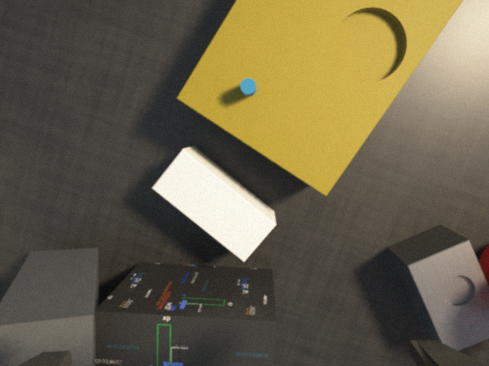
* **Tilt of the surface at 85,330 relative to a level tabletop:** 22°
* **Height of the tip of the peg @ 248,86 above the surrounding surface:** 1.5 centimetres
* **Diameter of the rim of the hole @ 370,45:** 3.9 centimetres
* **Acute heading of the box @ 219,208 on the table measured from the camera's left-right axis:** 39°
